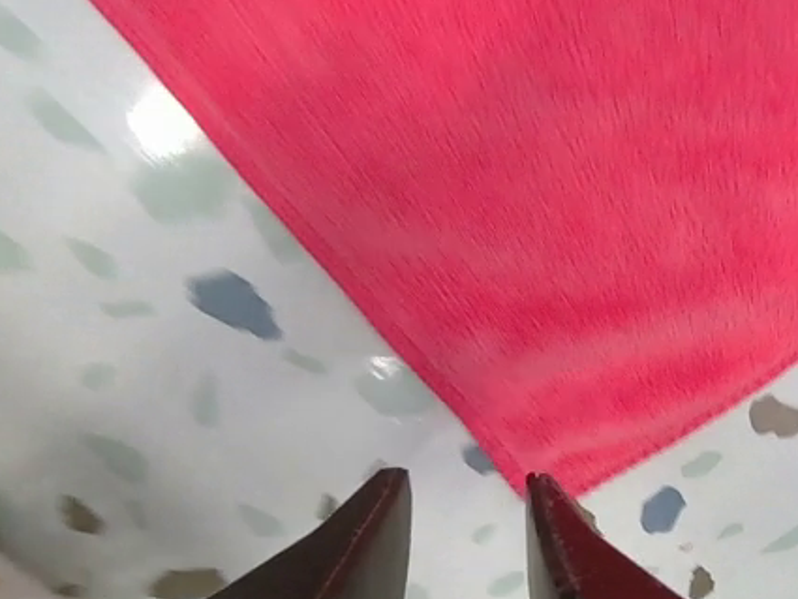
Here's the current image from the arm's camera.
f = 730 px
### The towel seen at [613, 158], left of the hand or right of it?
Right.

### How far ahead of the fingertips is the towel seen at [613, 158], measured along the gripper's pointing direction?
58 millimetres.

